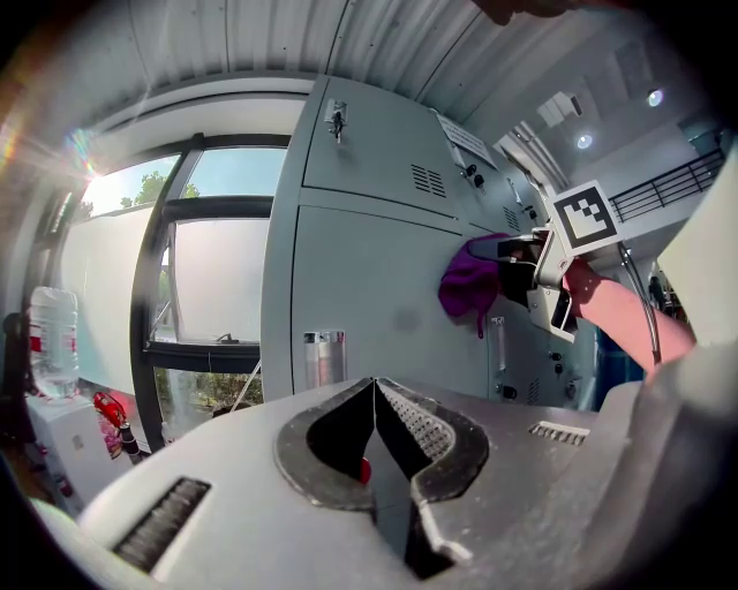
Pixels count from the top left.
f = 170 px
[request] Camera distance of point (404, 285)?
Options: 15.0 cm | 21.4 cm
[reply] 21.4 cm
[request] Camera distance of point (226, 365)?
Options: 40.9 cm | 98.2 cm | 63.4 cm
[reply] 63.4 cm
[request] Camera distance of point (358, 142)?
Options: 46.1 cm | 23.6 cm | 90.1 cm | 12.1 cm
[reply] 23.6 cm
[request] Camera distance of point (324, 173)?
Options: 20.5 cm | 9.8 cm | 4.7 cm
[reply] 20.5 cm
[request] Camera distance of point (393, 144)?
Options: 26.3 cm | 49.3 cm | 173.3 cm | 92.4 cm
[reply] 26.3 cm
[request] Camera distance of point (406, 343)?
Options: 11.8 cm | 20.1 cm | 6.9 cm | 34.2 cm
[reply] 20.1 cm
